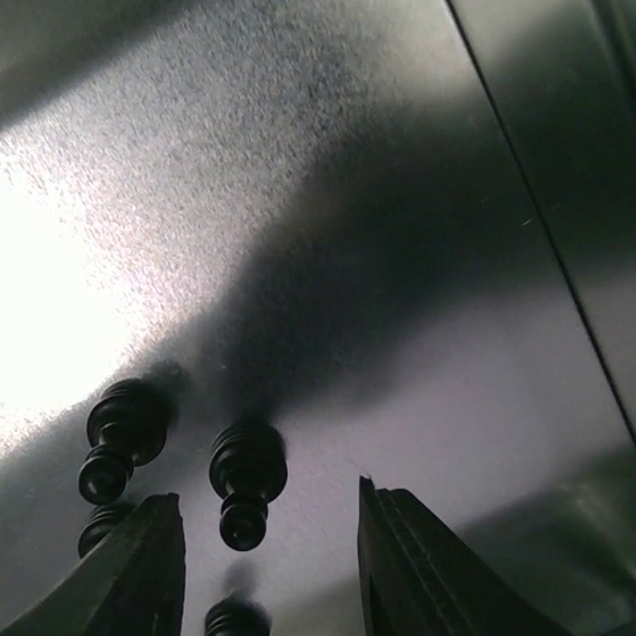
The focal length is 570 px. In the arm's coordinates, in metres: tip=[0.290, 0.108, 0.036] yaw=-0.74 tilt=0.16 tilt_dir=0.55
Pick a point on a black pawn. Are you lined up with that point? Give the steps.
Black pawn: pixel (247, 460)
Where the gripper would land: (279, 465)
Error right in the image ≈ -0.006 m
Error up in the image ≈ 0.001 m
Image right, in the arm's axes = (cos(yaw), sin(yaw)) = (cos(-0.74), sin(-0.74)) = (0.738, -0.674)
Image up, in the arm's axes = (-sin(yaw), cos(yaw)) = (0.674, 0.738)
Move = error right · image right + error up · image up = -0.006 · (0.738, -0.674) + 0.001 · (0.674, 0.738) = (-0.004, 0.005) m
Goal = tip + move = (0.290, 0.108) + (-0.004, 0.005) = (0.286, 0.113) m
Length of the move = √((-0.004)² + 0.005²) = 0.006 m
Lined up (within 0.02 m)? 0.006 < 0.02, so yes
